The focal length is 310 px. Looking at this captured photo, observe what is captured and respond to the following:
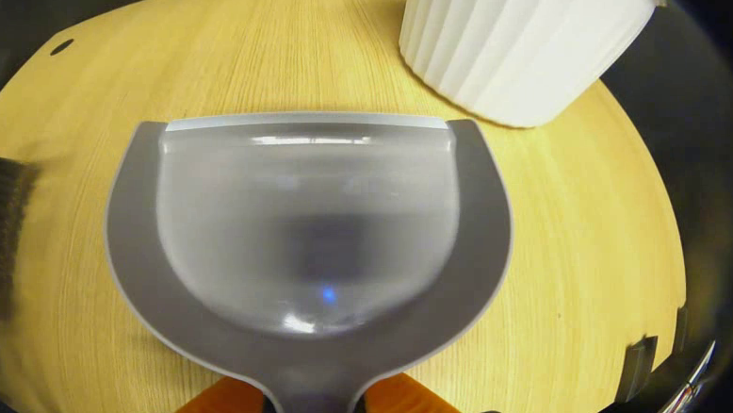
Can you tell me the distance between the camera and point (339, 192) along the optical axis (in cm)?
16.2

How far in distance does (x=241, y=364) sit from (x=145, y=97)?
22.7 centimetres

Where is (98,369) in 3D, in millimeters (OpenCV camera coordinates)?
(-147, 101, 100)

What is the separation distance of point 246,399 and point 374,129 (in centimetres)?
16.0

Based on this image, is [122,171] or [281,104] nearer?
[122,171]

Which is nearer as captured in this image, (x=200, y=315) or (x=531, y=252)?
(x=200, y=315)

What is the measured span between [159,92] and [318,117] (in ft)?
0.46

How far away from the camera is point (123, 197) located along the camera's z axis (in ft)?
0.38

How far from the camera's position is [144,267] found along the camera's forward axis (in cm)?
11.2

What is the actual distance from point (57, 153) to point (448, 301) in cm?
29.8

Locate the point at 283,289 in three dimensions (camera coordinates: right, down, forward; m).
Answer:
(-0.039, 0.044, 0.139)

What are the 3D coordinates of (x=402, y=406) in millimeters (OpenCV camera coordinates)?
(17, 75, 84)

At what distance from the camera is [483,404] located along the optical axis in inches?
5.25

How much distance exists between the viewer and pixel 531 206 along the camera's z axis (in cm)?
19.4

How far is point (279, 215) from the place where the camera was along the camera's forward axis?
0.15m

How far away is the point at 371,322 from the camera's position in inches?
5.39

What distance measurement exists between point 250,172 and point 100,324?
0.441 ft

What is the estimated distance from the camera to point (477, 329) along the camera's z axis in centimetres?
15.2

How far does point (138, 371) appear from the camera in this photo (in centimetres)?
10.8

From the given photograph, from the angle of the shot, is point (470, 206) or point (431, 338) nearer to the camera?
point (431, 338)

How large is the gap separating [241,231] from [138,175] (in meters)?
0.07
